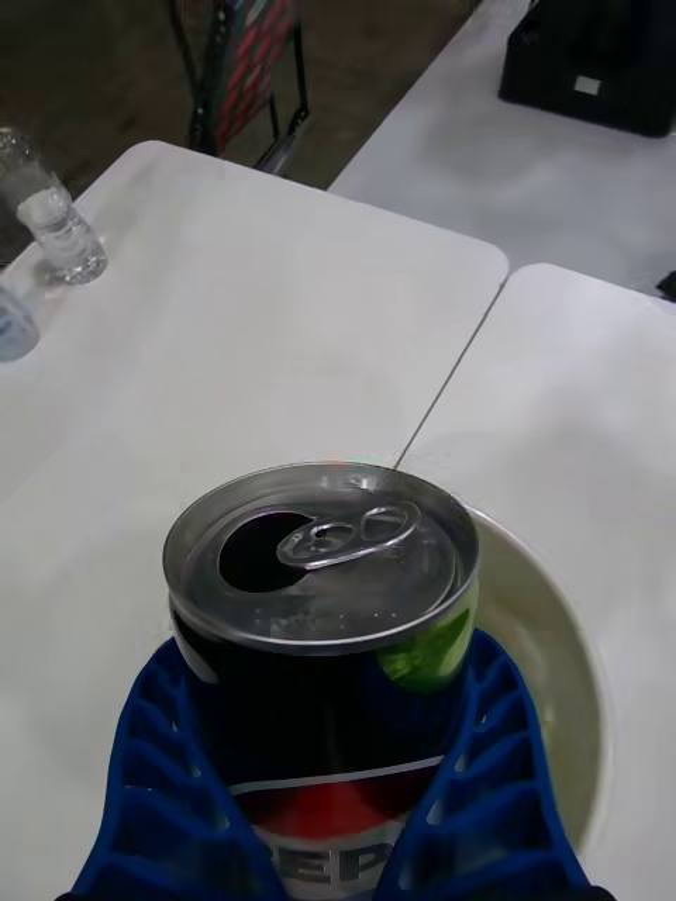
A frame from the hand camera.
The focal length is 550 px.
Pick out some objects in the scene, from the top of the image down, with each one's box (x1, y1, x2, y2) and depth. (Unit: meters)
- red black chair: [166, 0, 310, 173], 0.744 m
- clear plastic bottle: [0, 127, 107, 284], 0.608 m
- white bowl: [473, 511, 604, 849], 0.295 m

